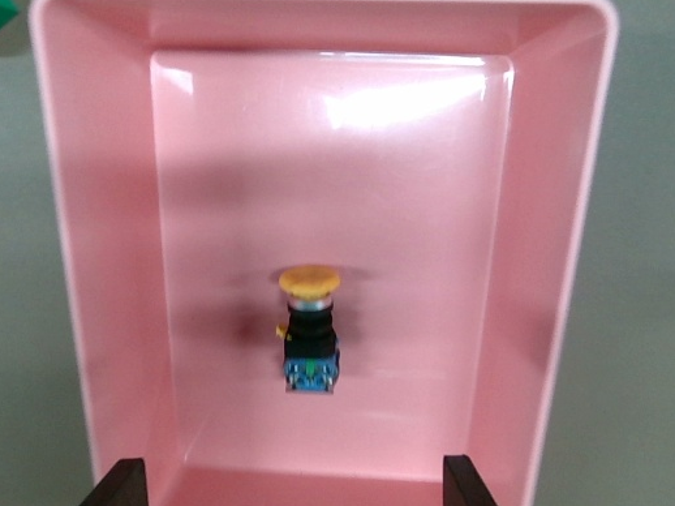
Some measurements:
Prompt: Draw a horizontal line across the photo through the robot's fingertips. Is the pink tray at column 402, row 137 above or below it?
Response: In the photo, the pink tray at column 402, row 137 is above the robot's fingertips.

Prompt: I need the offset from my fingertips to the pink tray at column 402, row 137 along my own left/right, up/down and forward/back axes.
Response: That's 0.057 meters right, 0.130 meters up and 0.157 meters forward.

